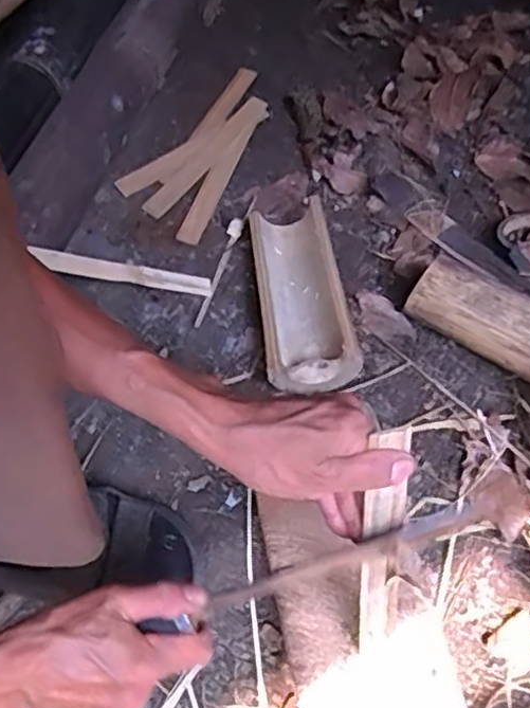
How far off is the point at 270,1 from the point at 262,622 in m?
0.937

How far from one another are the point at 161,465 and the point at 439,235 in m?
0.406

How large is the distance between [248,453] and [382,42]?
85.3cm

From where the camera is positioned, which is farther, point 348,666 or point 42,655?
point 348,666

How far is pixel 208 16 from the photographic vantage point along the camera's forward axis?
1.008 m

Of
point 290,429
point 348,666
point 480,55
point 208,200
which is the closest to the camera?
point 290,429

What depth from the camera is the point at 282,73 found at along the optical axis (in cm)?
98.0

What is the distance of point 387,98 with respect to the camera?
915mm

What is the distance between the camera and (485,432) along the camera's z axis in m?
0.655

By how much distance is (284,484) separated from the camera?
0.386 m

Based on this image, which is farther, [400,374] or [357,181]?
[357,181]

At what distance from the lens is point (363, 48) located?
41.02 inches

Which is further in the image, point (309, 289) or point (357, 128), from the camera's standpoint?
point (357, 128)

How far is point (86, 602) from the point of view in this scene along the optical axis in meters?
0.416

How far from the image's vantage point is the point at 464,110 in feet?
3.110

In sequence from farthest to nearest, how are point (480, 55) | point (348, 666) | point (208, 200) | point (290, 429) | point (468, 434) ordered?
1. point (480, 55)
2. point (208, 200)
3. point (468, 434)
4. point (348, 666)
5. point (290, 429)

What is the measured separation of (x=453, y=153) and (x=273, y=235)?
29.1 centimetres

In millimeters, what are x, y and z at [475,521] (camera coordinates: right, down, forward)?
(183, 146, 606)

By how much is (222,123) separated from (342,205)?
198 mm

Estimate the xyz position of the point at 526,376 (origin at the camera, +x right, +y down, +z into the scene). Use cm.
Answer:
(25.1, 2.2, 67.6)

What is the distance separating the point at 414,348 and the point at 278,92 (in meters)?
0.445

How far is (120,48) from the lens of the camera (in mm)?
784

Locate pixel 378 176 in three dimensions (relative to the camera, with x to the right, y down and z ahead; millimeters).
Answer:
(138, -219, 854)
